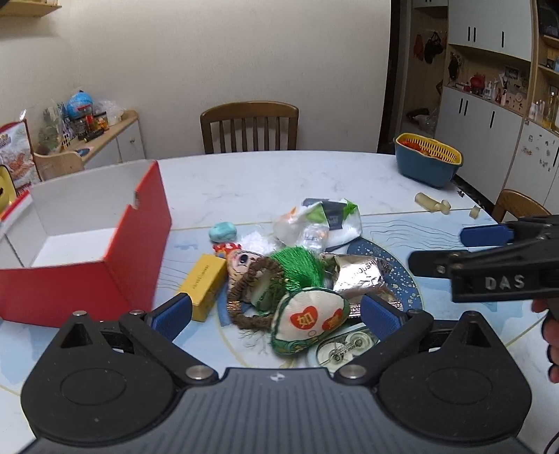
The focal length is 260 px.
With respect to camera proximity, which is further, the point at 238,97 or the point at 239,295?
the point at 238,97

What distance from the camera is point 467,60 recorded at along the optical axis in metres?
1.66

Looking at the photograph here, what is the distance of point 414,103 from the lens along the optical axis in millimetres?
2582

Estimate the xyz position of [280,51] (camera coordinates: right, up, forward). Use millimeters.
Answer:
(21, 843, 1010)

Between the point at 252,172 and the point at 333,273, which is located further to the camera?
the point at 252,172

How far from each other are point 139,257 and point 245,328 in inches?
5.29

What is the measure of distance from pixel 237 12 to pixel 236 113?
1.681ft

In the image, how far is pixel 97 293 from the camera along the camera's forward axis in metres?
0.19

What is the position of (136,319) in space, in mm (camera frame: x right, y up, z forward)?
(-53, -33, 85)

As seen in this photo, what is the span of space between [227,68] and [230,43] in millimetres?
129

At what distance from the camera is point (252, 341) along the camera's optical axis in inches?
9.60

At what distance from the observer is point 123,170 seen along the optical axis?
33.7cm

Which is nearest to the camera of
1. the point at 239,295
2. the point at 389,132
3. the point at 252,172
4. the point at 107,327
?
the point at 107,327

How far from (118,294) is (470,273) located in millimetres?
260

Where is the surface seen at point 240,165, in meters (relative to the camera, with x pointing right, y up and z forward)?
(-0.080, 0.150, 0.572)

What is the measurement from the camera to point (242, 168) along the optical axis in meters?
0.56

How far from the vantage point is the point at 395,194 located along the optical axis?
1.594 feet

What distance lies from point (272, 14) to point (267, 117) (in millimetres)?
525

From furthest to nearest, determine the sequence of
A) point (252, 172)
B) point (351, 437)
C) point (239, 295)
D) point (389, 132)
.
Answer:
point (389, 132), point (252, 172), point (239, 295), point (351, 437)

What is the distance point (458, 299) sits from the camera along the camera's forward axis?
0.11 metres

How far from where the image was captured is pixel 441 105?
2.00m

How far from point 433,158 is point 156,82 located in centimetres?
117.4
